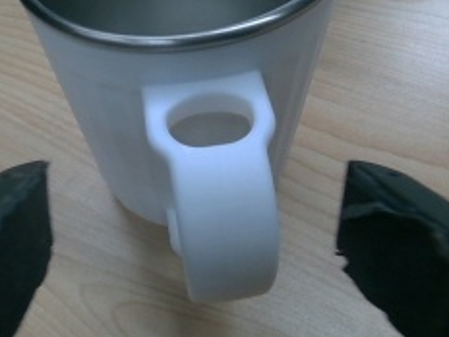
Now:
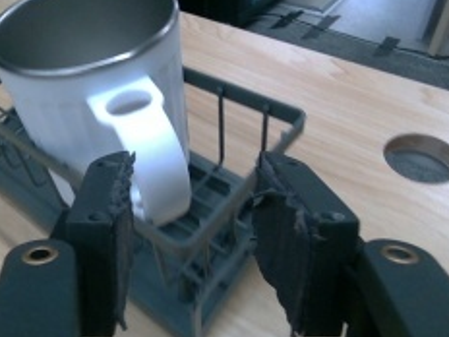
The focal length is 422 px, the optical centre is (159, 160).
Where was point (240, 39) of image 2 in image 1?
out of view
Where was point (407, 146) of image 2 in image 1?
out of view
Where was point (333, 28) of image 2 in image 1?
out of view
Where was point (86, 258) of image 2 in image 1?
on the gripper
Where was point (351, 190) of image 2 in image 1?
out of view
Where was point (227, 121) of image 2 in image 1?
out of view
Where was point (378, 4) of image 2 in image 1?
out of view
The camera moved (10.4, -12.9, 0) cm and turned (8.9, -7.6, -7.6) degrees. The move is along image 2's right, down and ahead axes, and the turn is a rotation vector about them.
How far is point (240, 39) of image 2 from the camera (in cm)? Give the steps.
Same point in image 1: out of view, so can't triangulate
Depth ≈ 43.1 cm
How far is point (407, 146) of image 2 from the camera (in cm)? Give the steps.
Same point in image 1: out of view, so can't triangulate
Depth ≈ 31.5 cm
